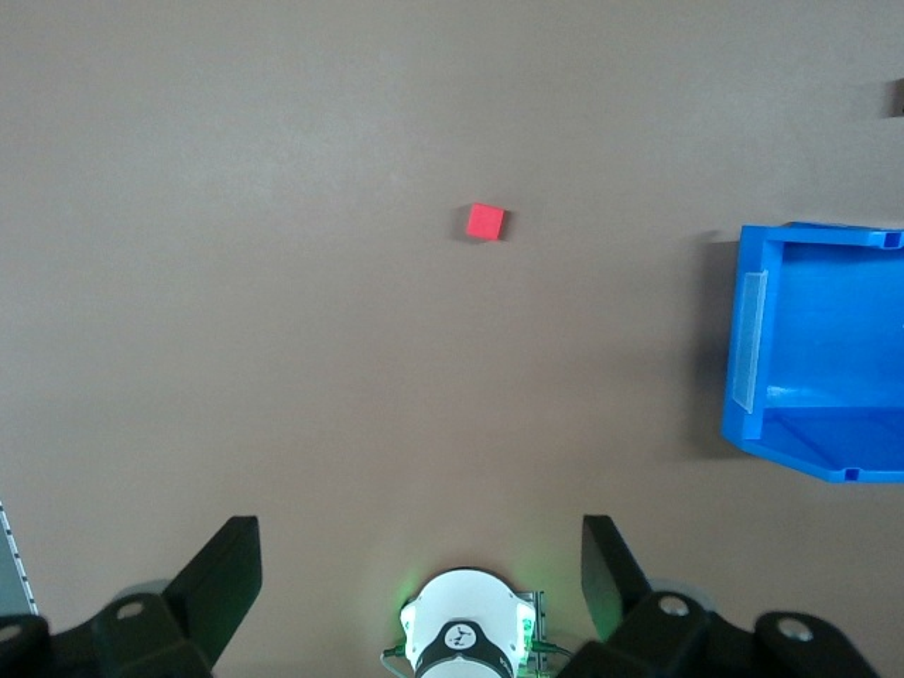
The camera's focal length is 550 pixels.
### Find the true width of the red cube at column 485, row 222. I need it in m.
0.039 metres.

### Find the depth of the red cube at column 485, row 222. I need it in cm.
60.8 centimetres.

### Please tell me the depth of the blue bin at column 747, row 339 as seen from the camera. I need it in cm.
58.6 centimetres.

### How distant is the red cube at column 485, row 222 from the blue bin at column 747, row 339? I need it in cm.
31.1 centimetres.

